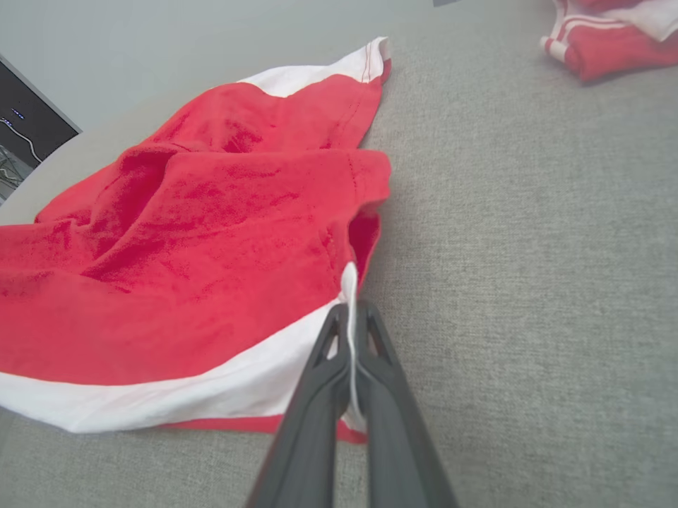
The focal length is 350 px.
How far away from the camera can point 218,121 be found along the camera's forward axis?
239 mm

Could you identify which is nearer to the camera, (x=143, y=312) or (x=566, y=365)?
(x=566, y=365)

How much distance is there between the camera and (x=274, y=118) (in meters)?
0.255

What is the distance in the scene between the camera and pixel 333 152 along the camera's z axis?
166 mm

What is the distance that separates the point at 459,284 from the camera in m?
0.138

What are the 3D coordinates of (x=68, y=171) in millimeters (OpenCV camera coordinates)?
(-343, -105, 448)

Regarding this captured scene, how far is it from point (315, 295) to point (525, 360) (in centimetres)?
8.2

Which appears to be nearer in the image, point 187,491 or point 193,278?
point 187,491

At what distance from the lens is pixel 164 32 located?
0.702 m

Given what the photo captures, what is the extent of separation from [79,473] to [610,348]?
25.1 cm

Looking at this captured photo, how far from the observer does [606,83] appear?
17.1 cm

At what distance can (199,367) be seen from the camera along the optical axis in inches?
5.93

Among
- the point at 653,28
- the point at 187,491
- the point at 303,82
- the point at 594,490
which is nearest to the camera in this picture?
the point at 594,490

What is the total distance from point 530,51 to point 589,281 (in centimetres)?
16.2

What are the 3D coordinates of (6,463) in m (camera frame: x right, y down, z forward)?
(-0.210, 0.131, 0.202)

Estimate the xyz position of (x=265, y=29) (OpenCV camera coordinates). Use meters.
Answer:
(-0.133, -0.407, 0.657)

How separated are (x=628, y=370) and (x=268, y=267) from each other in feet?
0.464

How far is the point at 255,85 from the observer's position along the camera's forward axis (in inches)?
10.92

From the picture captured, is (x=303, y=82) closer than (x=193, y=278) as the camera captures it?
No

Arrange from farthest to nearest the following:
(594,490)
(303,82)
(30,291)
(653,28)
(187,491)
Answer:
(303,82)
(30,291)
(653,28)
(187,491)
(594,490)

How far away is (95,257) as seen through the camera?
200mm

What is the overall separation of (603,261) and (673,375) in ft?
0.142

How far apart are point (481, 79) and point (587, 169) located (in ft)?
0.319
